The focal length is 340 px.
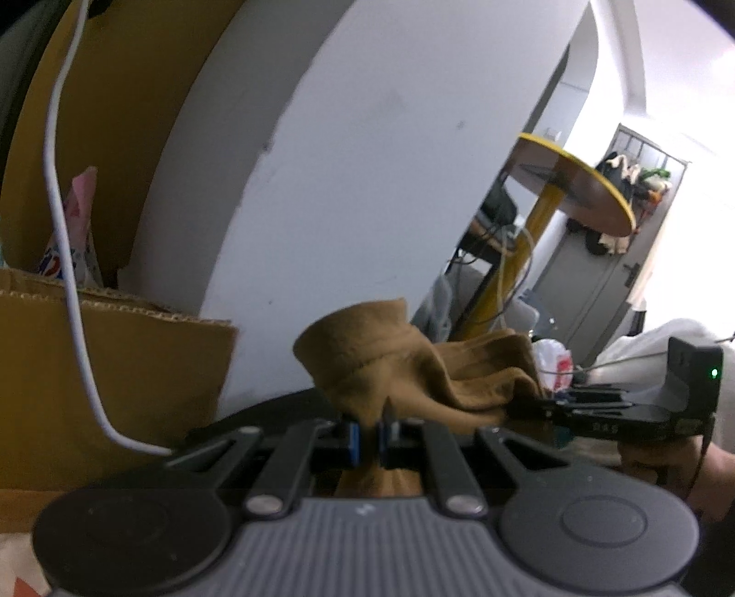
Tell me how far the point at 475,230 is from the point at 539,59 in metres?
0.335

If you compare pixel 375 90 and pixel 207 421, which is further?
pixel 207 421

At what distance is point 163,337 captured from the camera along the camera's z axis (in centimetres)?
19.4

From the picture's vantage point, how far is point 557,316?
2.057 meters

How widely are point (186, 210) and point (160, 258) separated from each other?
7.5 centimetres

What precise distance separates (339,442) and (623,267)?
7.926 feet

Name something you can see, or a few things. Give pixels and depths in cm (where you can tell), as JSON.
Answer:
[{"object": "cardboard box", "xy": [115, 368], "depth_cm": 17.9}, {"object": "white cable", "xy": [69, 276]}, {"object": "brown garment", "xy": [414, 368]}]

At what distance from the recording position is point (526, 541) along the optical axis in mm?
44

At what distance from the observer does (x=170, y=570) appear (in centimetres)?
3.6

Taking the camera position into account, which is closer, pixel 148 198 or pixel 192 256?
pixel 192 256

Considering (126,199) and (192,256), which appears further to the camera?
(126,199)

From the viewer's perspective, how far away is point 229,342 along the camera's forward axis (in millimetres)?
232

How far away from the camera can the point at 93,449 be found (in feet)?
0.665

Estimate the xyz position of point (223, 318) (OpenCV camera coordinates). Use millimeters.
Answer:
(-104, -2, 232)

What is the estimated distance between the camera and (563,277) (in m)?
2.033

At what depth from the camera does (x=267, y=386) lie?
304 mm

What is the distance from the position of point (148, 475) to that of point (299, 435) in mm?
45

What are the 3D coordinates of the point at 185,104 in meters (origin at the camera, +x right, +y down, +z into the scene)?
(-0.233, -0.281, 0.326)
